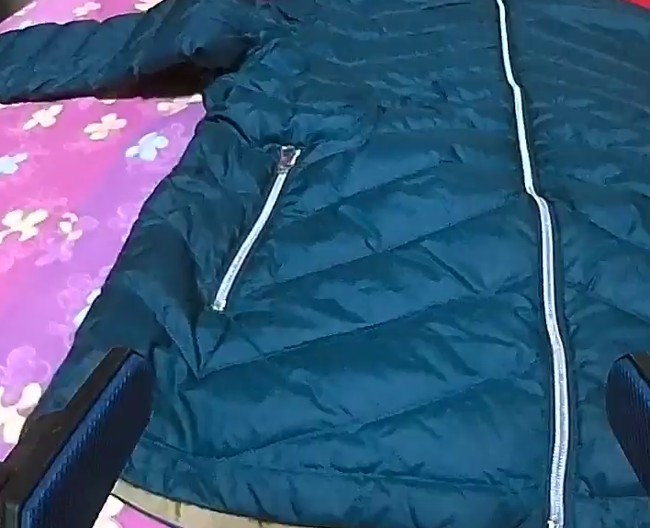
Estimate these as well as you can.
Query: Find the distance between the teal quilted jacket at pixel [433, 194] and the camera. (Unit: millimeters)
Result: Looks like 326 mm.
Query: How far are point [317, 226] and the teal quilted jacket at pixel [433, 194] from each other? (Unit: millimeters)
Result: Roughly 71 mm in a straight line.
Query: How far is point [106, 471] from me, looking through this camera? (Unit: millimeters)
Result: Roughly 92 mm.
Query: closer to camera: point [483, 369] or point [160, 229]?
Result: Point [483, 369] is the nearer one.
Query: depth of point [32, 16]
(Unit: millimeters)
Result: Close to 671 mm.
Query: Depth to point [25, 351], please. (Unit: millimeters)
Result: Maybe 311 mm.
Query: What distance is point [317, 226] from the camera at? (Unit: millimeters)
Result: It's roughly 331 mm from the lens.
